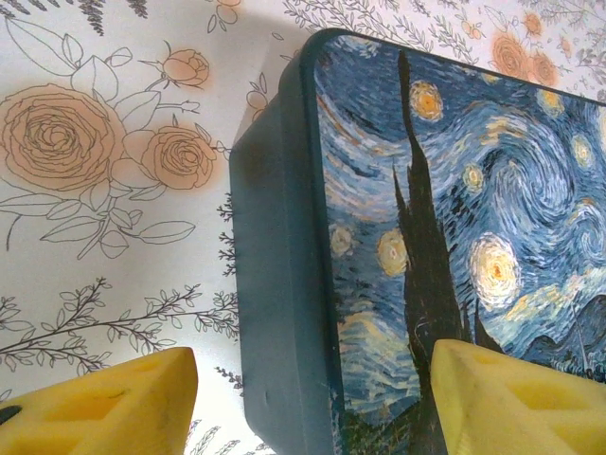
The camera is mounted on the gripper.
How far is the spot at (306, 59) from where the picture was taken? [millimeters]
Approx. 92 millimetres

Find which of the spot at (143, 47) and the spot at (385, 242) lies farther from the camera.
The spot at (143, 47)

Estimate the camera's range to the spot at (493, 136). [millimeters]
Approx. 119 millimetres

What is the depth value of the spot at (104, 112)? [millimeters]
Approx. 137 millimetres

